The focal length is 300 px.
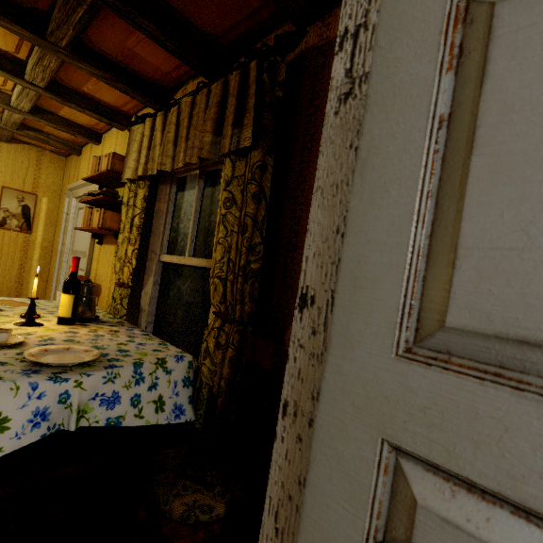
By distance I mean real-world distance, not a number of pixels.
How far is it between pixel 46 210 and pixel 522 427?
20.5ft

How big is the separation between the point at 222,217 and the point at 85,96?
8.28 ft

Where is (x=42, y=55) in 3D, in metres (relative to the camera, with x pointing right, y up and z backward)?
(-1.73, 1.63, -2.36)

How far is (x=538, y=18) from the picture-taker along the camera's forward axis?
472 millimetres

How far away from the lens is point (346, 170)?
708 millimetres

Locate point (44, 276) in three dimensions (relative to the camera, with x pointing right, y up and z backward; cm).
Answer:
(-377, -9, -506)

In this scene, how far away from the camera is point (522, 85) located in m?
0.47

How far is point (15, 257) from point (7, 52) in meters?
3.26

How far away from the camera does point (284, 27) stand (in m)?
1.84

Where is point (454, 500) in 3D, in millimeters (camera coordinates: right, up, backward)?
(293, -365, -465)

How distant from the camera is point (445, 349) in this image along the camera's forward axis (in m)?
0.51

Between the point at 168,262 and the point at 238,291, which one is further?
the point at 168,262

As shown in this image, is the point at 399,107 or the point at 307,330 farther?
the point at 307,330

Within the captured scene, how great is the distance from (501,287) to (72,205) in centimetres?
543

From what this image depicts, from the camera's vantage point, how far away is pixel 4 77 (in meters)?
2.75

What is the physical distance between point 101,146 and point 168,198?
2.12m

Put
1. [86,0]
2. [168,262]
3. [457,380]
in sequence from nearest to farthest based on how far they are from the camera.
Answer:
[457,380]
[86,0]
[168,262]

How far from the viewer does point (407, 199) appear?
570 millimetres

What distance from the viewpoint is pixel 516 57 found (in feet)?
1.59

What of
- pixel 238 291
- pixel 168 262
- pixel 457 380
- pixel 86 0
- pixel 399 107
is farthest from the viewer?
pixel 168 262

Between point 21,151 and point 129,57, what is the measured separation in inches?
142

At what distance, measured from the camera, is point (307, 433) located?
2.24 feet
